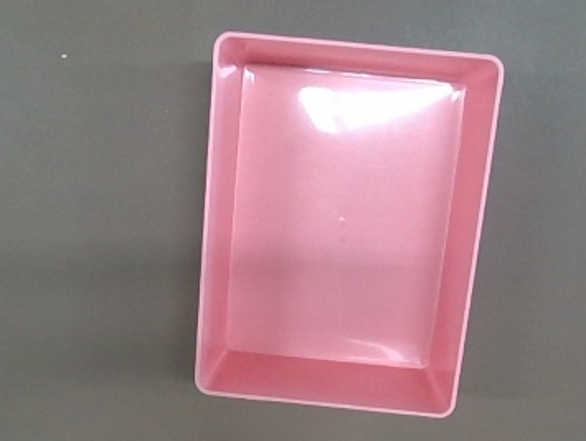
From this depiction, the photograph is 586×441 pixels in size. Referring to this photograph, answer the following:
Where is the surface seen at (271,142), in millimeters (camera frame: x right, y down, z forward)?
(-21, -77, 651)

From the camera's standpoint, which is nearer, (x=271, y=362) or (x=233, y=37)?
(x=233, y=37)

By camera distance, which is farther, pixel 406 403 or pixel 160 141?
pixel 160 141

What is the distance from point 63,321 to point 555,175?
53.4 centimetres

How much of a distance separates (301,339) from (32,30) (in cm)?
41.1

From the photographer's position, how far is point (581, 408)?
66.1cm

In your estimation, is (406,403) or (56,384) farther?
(56,384)

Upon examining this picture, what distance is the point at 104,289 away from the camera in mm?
680

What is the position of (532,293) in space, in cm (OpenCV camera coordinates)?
(24.8, 7.5, 65.0)

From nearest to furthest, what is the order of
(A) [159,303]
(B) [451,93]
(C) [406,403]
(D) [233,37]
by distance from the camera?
(D) [233,37]
(C) [406,403]
(B) [451,93]
(A) [159,303]

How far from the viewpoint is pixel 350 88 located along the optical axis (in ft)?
2.094

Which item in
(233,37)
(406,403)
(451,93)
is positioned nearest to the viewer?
(233,37)

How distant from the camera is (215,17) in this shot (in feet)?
2.097

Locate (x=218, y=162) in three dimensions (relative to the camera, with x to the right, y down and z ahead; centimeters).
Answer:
(-6.7, -5.1, 58.7)

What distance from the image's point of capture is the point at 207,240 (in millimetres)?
575

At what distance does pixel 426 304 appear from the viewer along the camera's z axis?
0.659 meters

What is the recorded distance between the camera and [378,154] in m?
0.644

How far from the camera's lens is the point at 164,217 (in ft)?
2.188

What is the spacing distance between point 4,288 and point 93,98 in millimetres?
226

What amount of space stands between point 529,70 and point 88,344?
21.00 inches

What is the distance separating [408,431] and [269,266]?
9.30 inches

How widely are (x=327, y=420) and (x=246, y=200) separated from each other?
0.253 meters

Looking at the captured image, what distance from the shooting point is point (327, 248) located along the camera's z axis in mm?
660
